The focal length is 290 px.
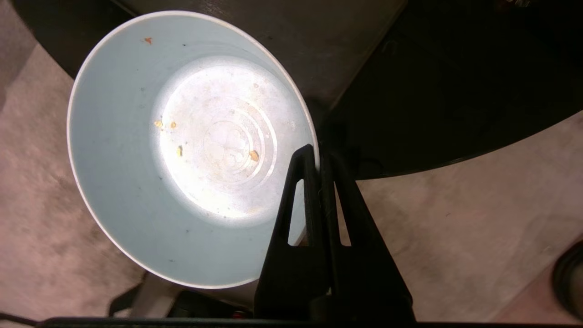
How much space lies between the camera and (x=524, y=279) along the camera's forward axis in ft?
2.386

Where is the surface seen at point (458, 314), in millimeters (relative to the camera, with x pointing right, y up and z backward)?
(437, -392, -757)

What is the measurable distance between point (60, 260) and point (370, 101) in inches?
41.88

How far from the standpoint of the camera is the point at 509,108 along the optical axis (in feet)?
1.007

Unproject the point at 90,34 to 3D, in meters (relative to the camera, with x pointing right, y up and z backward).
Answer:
(-0.260, 0.167, -0.375)

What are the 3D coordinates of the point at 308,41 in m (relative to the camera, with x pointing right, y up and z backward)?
(0.019, 0.140, -0.332)

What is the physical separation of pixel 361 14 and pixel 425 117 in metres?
0.134

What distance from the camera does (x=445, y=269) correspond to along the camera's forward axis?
753 mm

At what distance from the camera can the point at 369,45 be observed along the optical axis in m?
0.322

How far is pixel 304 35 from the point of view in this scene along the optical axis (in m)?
0.332

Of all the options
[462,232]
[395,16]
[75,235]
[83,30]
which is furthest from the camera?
[75,235]

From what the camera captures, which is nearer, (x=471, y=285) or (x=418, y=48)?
(x=418, y=48)

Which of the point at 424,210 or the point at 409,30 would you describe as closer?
the point at 409,30

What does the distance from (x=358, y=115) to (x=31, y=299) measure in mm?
1208

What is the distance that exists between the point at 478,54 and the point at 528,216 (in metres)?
0.610

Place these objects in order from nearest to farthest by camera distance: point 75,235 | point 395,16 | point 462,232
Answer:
1. point 395,16
2. point 462,232
3. point 75,235

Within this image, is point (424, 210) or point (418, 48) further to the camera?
point (424, 210)

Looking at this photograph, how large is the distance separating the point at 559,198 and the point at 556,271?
180 millimetres

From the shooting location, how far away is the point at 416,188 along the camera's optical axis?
75.1cm

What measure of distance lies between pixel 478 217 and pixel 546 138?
246 millimetres

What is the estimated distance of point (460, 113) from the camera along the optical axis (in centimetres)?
31.6

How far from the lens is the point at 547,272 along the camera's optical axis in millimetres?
716

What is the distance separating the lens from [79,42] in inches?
14.87
